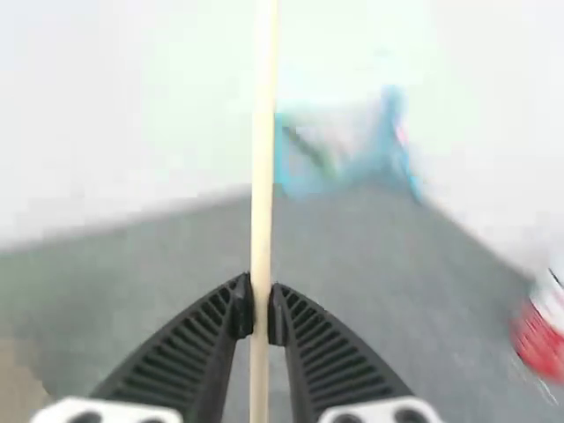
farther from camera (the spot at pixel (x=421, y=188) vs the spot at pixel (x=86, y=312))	spot at pixel (x=421, y=188)
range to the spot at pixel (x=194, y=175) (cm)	53.9
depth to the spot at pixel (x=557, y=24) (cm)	41.9
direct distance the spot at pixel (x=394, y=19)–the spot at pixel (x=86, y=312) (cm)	52.6
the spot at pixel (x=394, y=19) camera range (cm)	55.2
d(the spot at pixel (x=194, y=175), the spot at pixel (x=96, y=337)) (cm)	23.8
